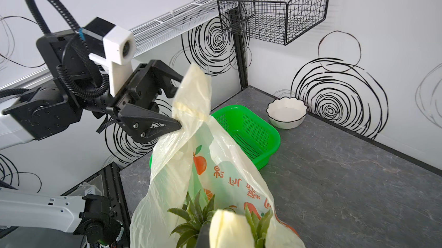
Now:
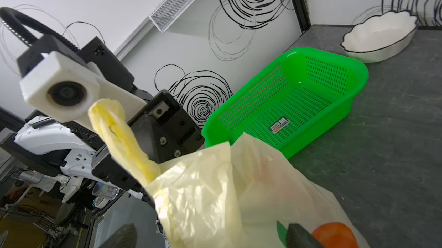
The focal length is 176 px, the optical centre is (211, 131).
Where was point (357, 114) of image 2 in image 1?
[272, 165]
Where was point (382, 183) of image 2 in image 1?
[282, 218]
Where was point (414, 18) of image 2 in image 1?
[305, 107]
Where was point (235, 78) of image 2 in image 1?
hidden
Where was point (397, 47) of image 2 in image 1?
[296, 123]
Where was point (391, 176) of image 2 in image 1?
[287, 213]
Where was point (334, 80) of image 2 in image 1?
[260, 136]
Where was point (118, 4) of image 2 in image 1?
[80, 16]
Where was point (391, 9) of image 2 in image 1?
[295, 95]
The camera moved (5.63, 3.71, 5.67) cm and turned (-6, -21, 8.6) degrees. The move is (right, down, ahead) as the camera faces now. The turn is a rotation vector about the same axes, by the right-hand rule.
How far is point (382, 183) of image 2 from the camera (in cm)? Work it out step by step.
Match in image 1: (282, 218)
Lens distortion: small, but non-square pixels can throw off triangulation
Depth by eye ≈ 30.7 cm
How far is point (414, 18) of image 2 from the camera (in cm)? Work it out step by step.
Match in image 1: (305, 107)
Lens distortion: small, but non-square pixels can throw off triangulation
Depth by eye ≈ 40.1 cm
